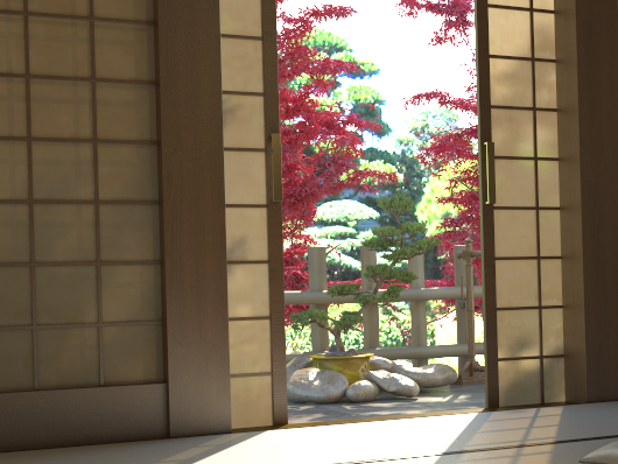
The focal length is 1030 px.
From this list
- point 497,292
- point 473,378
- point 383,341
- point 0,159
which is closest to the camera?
point 0,159

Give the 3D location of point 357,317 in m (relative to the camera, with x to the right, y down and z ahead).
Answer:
(0.31, 0.55, 6.66)

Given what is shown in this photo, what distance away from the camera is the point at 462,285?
747 cm

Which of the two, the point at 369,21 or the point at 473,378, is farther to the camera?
the point at 369,21

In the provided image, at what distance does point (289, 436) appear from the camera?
414cm

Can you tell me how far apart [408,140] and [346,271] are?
5.32 ft

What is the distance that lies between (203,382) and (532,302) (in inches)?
69.5

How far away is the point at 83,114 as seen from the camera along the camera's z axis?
4321 millimetres

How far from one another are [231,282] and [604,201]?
1.90 m

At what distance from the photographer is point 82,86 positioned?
14.2ft

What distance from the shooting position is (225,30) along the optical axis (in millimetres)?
4661

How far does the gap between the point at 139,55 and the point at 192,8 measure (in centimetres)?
30

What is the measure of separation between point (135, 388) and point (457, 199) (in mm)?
5897

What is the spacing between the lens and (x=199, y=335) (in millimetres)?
4322

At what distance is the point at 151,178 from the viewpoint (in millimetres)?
4395

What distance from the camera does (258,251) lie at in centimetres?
465

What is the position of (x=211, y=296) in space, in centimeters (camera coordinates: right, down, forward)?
(-40, 27, 435)

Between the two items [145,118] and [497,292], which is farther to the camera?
[497,292]

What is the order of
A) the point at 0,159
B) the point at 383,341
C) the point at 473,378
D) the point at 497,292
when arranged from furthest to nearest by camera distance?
the point at 383,341 → the point at 473,378 → the point at 497,292 → the point at 0,159

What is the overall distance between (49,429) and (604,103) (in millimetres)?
3019

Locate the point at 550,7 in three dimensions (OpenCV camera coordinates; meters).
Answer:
(1.23, -1.14, 5.25)

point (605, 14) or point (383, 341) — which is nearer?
point (605, 14)

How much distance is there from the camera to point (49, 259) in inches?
167
